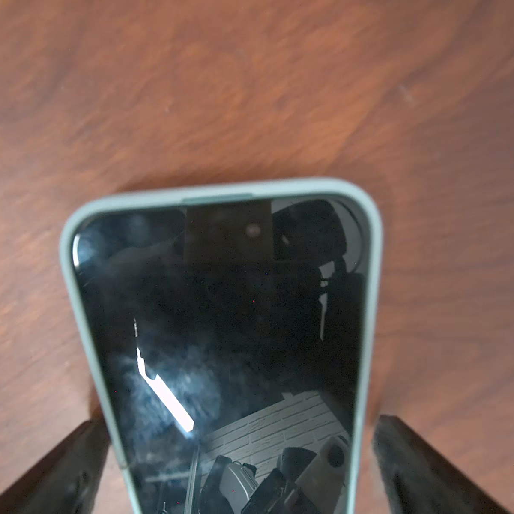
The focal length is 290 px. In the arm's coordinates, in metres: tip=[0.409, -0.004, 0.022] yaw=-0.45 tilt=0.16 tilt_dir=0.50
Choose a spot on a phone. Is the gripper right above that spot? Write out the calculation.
Phone: pixel (222, 282)
Where the gripper would land: (243, 425)
Gap right in the image ≈ -0.006 m
Gap up in the image ≈ 0.050 m
Image right, in the arm's axes = (cos(yaw), sin(yaw)) = (cos(-0.45), sin(-0.45)) = (0.900, -0.435)
Image up, in the arm's axes = (-sin(yaw), cos(yaw)) = (0.435, 0.900)
Move = gap right × image right + gap up × image up = -0.006 × (0.900, -0.435) + 0.050 × (0.435, 0.900) = (0.016, 0.048) m
New position = tip + move = (0.409, -0.004) + (0.016, 0.048) = (0.425, 0.044) m
Length of the move = √(0.016² + 0.048²) = 0.051 m
Lined up (within 0.02 m)? 0.051 ≥ 0.02, so no
